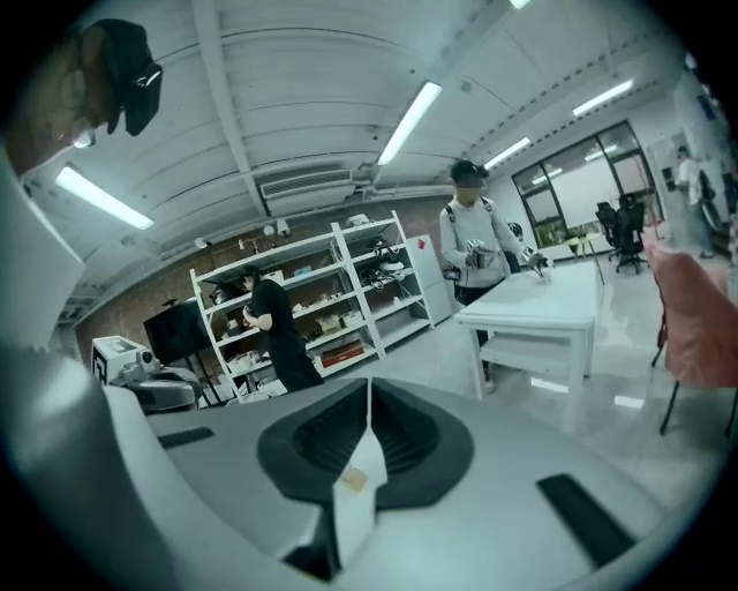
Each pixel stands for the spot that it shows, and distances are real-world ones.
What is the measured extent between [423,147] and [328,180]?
167.5cm

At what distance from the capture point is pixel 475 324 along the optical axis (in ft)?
2.337

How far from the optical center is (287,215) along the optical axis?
248.0 cm

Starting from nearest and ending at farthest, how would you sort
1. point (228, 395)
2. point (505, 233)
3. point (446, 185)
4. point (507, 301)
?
1. point (507, 301)
2. point (505, 233)
3. point (228, 395)
4. point (446, 185)

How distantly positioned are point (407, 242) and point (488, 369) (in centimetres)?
199.2

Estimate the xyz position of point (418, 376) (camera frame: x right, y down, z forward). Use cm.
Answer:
(49.1, 87.0, 160.7)

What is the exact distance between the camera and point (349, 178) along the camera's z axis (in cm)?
222.1

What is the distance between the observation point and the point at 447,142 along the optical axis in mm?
2241

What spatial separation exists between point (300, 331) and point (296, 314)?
568mm

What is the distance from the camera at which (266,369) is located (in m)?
2.206

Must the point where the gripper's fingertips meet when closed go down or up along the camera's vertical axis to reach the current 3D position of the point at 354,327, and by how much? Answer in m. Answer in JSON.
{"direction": "down", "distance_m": 0.423}

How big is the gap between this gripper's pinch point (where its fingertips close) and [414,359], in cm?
208.4

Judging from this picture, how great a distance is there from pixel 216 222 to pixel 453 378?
12.422 feet

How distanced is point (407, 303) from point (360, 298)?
744mm

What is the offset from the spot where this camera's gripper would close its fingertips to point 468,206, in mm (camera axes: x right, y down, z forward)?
(657, -605, 871)

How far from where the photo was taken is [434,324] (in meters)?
2.726

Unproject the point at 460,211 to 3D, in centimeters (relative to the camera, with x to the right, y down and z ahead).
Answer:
(60.3, -51.9, 101.1)

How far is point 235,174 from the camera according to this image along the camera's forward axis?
1416 mm

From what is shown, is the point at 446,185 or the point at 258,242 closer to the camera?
the point at 258,242

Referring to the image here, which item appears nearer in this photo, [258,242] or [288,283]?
[288,283]

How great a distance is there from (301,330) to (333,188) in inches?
84.24

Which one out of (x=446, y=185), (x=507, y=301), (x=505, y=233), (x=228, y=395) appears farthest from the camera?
(x=446, y=185)

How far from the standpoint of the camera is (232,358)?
1.807 meters

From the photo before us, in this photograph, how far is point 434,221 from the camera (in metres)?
3.629

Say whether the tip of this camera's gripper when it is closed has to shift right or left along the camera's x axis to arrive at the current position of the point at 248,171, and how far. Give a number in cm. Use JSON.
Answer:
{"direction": "left", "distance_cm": 127.8}

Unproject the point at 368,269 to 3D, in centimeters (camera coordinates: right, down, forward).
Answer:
(-1.2, -31.0, 253.4)
